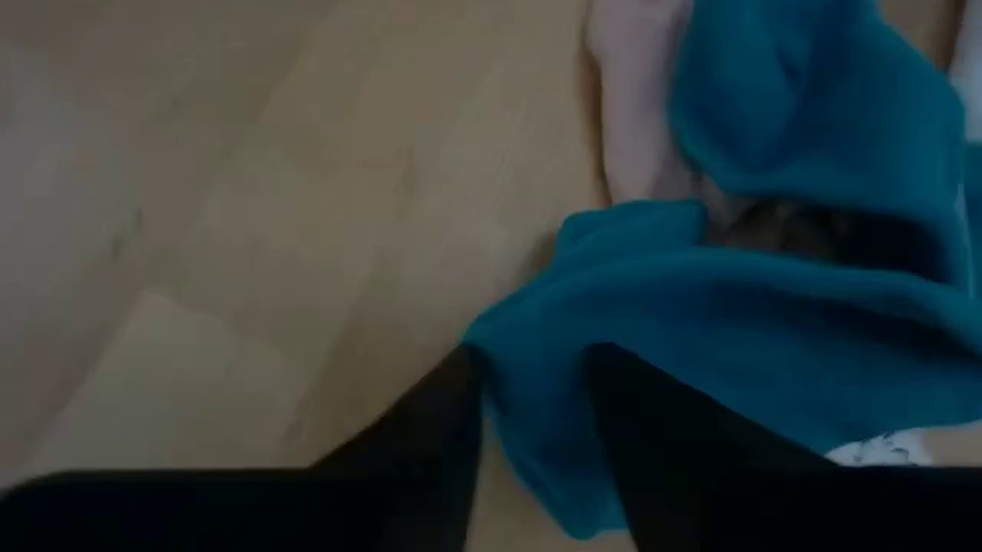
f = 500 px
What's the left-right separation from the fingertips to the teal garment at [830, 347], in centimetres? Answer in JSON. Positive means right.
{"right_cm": 5.8}
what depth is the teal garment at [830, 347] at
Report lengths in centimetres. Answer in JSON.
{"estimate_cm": 10.0}
